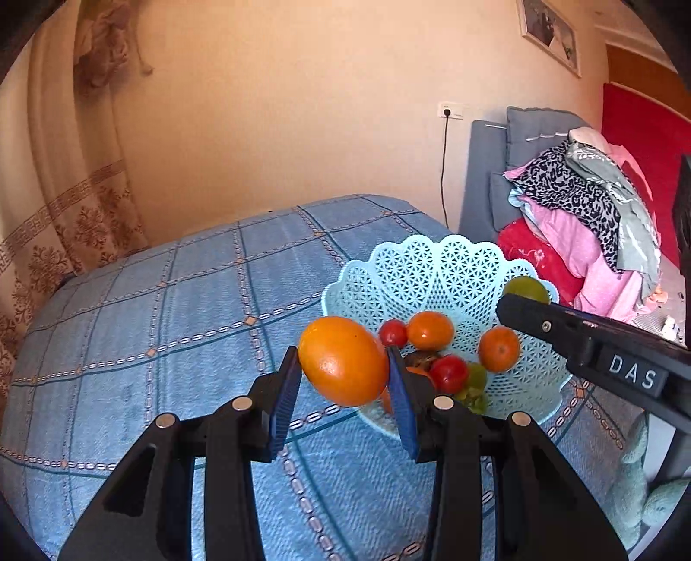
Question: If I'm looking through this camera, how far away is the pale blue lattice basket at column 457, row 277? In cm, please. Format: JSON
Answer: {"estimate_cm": 26.7}

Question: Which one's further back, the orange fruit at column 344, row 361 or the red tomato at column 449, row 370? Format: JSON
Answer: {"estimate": "red tomato"}

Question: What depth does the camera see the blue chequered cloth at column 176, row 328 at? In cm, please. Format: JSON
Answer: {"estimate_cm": 26.3}

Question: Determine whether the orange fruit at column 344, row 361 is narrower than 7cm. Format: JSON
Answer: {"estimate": true}

